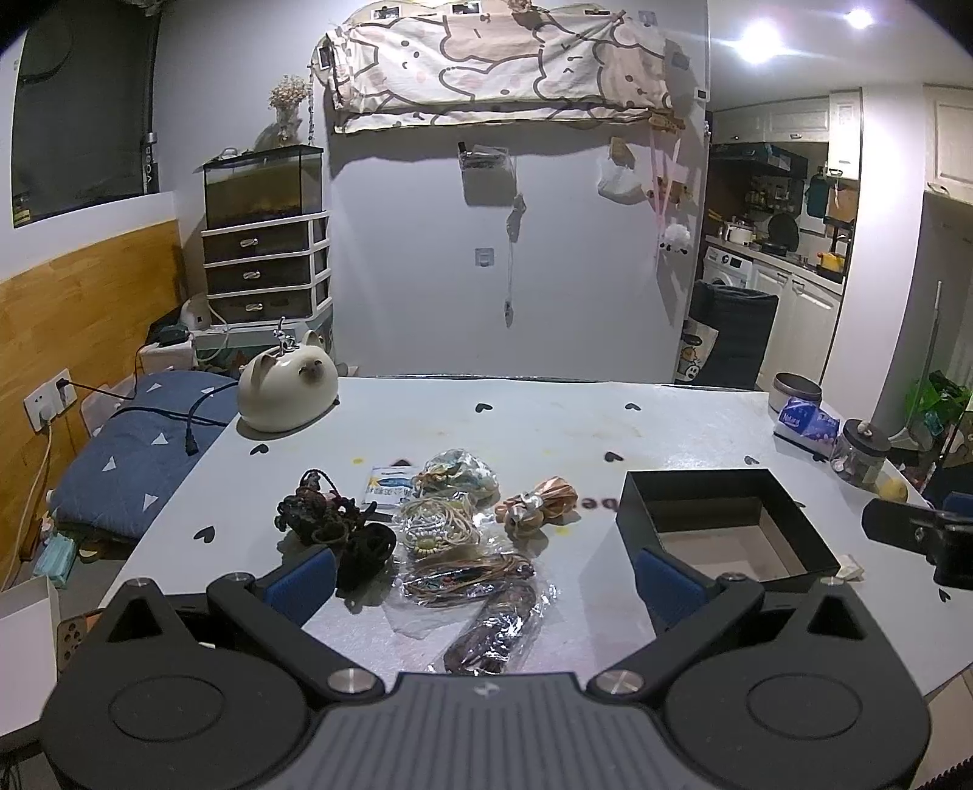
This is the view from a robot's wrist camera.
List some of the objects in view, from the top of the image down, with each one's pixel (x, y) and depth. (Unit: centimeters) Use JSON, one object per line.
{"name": "glass fish tank", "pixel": [282, 182], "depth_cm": 95.0}
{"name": "black trash bin", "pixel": [743, 319], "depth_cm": 139.1}
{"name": "white drawer cabinet", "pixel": [804, 324], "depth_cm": 193.2}
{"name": "cream animal-shaped container", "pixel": [286, 387], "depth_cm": 61.5}
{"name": "blue tissue pack", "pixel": [803, 423], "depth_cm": 63.9}
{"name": "glass jar", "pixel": [861, 449], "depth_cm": 53.4}
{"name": "clear plastic bag", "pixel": [450, 472], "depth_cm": 51.0}
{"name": "blue cushion", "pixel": [118, 482], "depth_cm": 66.7}
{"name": "copper ribbon bundle", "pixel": [522, 515], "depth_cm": 46.2}
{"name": "black open box", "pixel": [714, 522], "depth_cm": 49.1}
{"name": "clear plastic bag", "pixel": [425, 527], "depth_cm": 45.2}
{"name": "clear plastic bag", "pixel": [498, 640], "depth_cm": 36.0}

